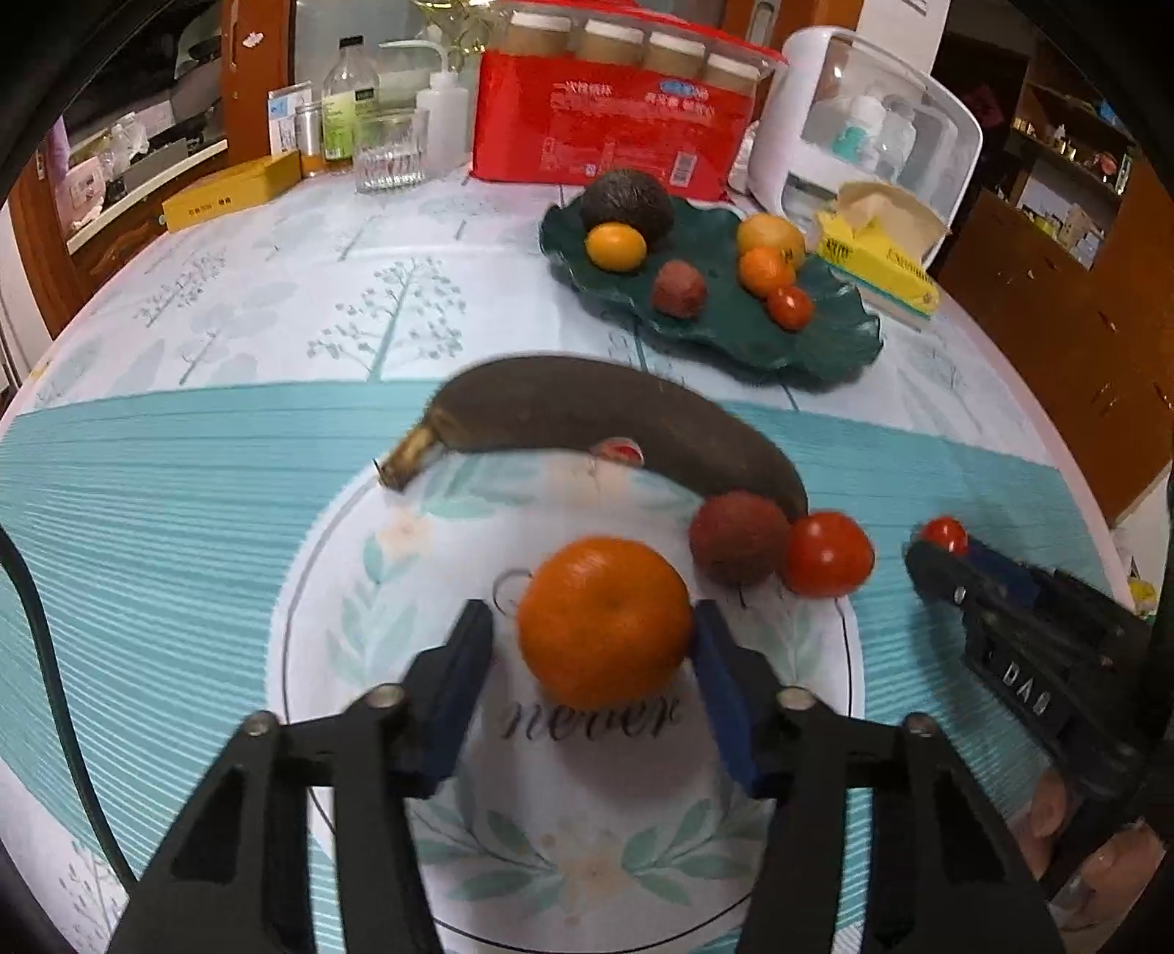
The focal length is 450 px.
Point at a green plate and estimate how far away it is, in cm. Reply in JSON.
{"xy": [841, 339], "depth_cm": 24.5}
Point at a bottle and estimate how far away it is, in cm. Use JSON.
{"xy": [446, 133], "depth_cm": 36.4}
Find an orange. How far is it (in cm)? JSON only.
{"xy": [605, 614], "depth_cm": 9.9}
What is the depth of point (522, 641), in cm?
10.5
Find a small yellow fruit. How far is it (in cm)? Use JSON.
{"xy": [617, 246], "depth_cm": 23.8}
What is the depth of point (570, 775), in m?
0.108
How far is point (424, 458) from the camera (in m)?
0.154
